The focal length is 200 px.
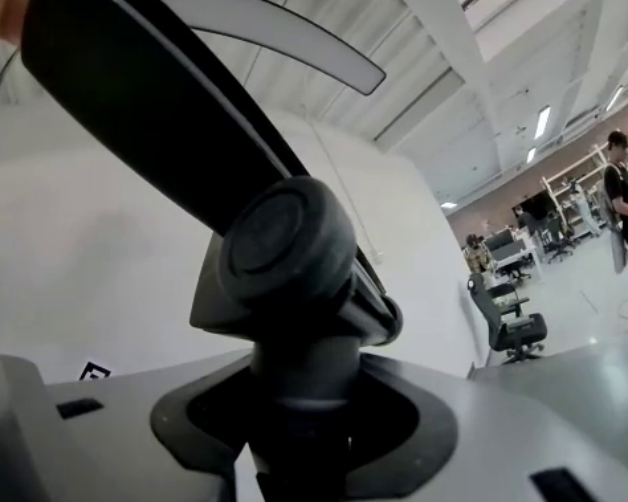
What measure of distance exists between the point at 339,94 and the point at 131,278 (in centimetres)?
178.9

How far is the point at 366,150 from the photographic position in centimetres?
185.5

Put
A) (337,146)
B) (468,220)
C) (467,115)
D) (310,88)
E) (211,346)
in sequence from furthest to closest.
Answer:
(468,220)
(467,115)
(337,146)
(310,88)
(211,346)

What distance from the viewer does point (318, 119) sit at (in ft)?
5.180

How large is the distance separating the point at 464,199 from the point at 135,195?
281.76 inches

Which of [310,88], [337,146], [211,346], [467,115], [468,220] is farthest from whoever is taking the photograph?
[468,220]

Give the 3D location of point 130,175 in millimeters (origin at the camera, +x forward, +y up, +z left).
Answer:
(601, 307, 731)

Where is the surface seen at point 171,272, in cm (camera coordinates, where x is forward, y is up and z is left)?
(58.2, -7.0, 47.6)

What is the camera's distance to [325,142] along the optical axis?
1.474 metres

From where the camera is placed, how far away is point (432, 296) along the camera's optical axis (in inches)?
55.99

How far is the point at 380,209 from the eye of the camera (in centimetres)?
148.4

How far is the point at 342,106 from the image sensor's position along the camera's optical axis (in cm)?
150.2

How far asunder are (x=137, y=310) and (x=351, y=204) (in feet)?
4.060

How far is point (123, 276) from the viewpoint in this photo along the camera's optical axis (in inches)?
19.15

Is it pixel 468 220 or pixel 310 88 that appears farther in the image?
pixel 468 220

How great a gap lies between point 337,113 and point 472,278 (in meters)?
2.041

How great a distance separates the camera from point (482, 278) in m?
1.750

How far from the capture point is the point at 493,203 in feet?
14.976

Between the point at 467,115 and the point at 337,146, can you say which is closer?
the point at 337,146

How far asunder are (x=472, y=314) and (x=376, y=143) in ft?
7.141

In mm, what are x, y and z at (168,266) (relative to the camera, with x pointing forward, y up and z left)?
(583, -52, 488)

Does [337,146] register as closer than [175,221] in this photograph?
No

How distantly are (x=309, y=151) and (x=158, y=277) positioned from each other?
117.8cm
